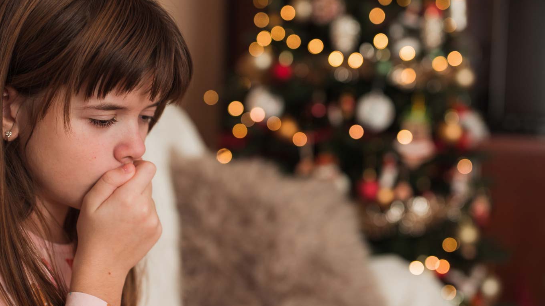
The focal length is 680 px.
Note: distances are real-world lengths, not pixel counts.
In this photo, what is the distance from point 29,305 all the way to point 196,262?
2.18 feet

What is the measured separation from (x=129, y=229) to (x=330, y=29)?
1.84 metres

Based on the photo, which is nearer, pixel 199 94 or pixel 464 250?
pixel 464 250

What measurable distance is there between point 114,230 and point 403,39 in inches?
72.6

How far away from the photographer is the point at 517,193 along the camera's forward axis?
2796 millimetres

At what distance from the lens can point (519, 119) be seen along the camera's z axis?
10.2 feet

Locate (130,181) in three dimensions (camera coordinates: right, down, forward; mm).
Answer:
(-154, 31, 736)

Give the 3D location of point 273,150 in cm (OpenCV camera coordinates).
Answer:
(0, -1, 247)

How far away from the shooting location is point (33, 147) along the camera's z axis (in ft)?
2.39

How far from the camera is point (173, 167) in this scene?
1.42 m

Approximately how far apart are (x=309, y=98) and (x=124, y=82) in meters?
1.74

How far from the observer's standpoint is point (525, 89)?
123 inches

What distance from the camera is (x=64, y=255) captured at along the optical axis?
81 centimetres

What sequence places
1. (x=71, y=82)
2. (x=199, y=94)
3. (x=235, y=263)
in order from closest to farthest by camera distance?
(x=71, y=82)
(x=235, y=263)
(x=199, y=94)

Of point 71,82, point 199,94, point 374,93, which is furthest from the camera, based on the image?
point 199,94

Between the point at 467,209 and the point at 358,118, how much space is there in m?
0.49

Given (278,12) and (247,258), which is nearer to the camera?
(247,258)

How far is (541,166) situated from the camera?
2773 millimetres

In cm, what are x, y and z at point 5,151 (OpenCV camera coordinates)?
(-30, 0, 75)

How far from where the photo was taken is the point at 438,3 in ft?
7.97

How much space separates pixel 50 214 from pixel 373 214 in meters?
1.76

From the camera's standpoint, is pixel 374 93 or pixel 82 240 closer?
pixel 82 240

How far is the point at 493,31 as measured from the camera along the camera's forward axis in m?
3.27
